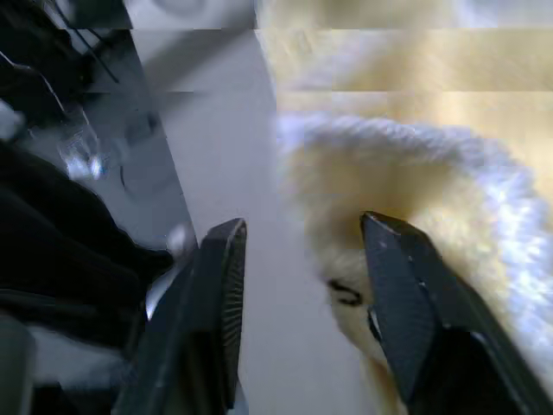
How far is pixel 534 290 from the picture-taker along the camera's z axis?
0.070 meters

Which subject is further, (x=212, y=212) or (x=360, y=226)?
(x=212, y=212)

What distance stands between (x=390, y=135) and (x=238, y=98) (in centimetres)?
15.2

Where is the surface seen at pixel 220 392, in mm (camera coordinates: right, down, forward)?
(-10, 36, 66)

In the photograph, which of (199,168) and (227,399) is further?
(199,168)

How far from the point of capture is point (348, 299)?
0.102 m

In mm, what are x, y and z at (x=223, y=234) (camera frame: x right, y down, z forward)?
(-12, 7, 82)

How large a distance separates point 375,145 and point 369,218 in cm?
1.9

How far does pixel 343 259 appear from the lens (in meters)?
0.100

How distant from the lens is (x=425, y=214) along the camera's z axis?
0.087 m

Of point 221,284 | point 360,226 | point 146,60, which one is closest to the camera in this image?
point 221,284

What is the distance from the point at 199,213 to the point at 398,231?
136 millimetres

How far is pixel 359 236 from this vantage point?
0.096m

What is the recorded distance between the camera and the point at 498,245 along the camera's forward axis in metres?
0.076

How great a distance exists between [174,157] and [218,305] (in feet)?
0.602

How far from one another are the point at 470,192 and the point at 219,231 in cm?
6.1

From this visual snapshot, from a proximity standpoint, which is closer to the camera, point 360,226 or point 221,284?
point 221,284

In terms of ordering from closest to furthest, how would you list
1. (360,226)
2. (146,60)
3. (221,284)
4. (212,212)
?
1. (221,284)
2. (360,226)
3. (212,212)
4. (146,60)

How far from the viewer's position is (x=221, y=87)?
0.775 ft

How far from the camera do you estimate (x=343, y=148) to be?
90mm

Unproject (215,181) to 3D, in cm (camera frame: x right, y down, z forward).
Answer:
(-3.3, -1.4, 19.8)

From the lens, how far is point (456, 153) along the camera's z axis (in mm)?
84

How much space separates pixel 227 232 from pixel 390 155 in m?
0.046
